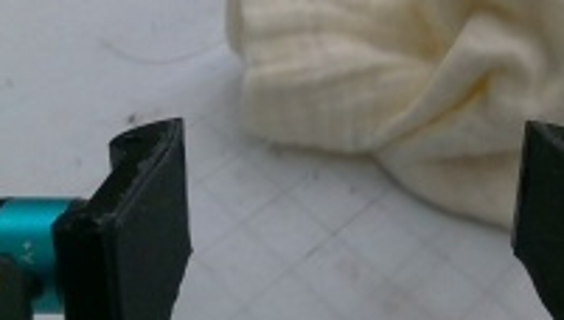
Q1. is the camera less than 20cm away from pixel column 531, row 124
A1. Yes.

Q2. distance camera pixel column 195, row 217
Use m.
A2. Somewhere near 0.208m.

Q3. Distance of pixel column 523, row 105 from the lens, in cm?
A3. Roughly 18.2cm from the viewpoint.

